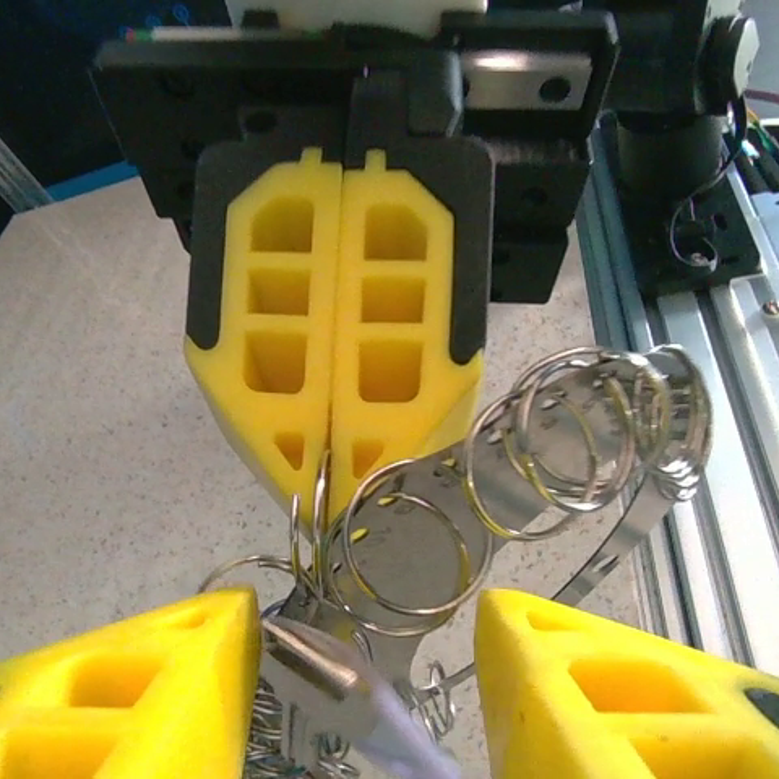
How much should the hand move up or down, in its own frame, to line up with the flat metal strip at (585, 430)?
Up by 1.0in.
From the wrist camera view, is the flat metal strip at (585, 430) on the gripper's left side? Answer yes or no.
No.
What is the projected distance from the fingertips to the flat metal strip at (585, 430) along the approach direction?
0.6in.
